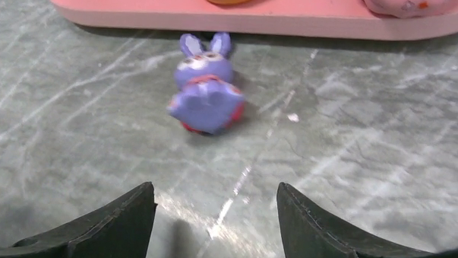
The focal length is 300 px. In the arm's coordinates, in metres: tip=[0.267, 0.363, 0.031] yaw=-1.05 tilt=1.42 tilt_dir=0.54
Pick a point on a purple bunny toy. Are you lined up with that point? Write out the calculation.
Purple bunny toy: at (208, 103)
Spot straight below the gripper: (222, 205)
Offset right in the image ≈ -0.003 m
Offset up in the image ≈ 0.050 m
Image right, in the arm's axes = (cos(yaw), sin(yaw)) = (cos(-1.05), sin(-1.05)) = (0.498, -0.867)
Image up, in the arm's axes = (-sin(yaw), cos(yaw)) = (0.867, 0.498)
Move = offset right × image right + offset up × image up = -0.003 × (0.498, -0.867) + 0.050 × (0.867, 0.498) = (0.042, 0.028) m
New position = tip + move = (0.267, 0.363) + (0.042, 0.028) = (0.309, 0.391) m
Distance to move = √(0.042² + 0.028²) = 0.050 m
Lined up (within 0.02 m)? 0.050 ≥ 0.02, so no
